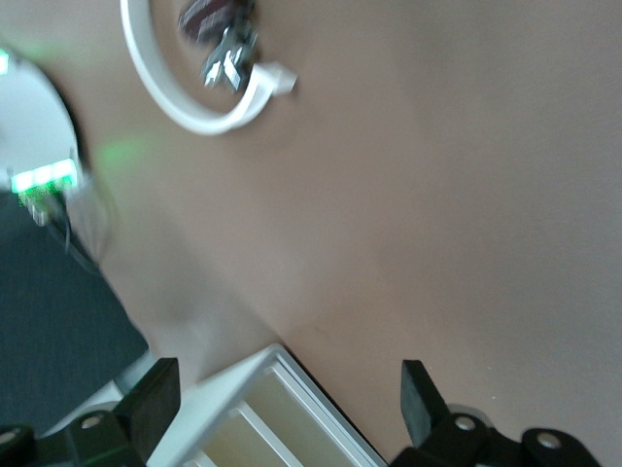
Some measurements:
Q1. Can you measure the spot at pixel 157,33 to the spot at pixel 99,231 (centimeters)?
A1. ~40.7 cm

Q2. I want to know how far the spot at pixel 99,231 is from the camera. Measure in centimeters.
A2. Estimated at 64.2 cm.

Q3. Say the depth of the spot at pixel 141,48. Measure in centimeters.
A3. Its depth is about 34.8 cm.

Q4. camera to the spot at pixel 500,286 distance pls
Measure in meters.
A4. I'd estimate 0.284 m.

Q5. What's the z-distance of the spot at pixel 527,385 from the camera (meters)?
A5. About 0.314 m from the camera.

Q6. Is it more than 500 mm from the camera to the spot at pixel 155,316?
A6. yes

